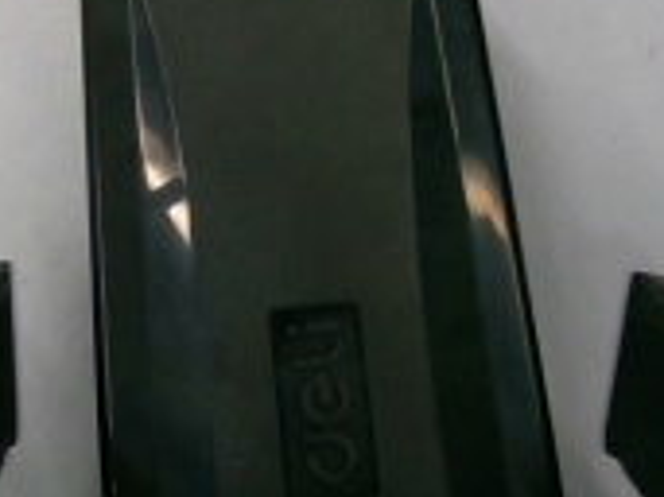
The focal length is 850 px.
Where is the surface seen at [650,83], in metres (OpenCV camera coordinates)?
(0.049, -0.026, 0.137)

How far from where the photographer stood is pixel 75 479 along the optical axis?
0.369 ft

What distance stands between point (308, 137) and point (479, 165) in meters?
0.020

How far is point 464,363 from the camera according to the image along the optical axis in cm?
9.4

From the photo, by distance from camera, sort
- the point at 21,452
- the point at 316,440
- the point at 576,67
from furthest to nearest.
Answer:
the point at 576,67
the point at 21,452
the point at 316,440

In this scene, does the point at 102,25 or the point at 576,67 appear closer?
the point at 102,25

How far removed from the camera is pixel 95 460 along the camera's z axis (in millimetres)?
113

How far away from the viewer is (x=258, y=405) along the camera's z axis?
91 mm

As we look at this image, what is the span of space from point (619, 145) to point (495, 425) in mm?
60

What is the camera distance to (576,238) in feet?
0.425

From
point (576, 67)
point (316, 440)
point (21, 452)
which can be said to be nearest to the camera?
point (316, 440)

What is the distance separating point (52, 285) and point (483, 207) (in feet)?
0.202

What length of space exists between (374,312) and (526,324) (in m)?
0.017

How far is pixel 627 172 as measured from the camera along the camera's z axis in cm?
13.3

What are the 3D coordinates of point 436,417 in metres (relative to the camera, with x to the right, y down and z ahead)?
(0.011, 0.018, 0.092)

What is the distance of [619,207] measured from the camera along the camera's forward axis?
13.2cm

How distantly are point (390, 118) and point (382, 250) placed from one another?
16 mm

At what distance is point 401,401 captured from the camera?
0.303 ft

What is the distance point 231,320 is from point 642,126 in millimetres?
77

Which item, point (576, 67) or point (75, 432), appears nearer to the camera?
point (75, 432)

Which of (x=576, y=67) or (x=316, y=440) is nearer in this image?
(x=316, y=440)

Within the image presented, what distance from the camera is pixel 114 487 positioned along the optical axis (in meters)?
0.089

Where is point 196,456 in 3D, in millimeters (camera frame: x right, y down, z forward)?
(-15, 22, 89)
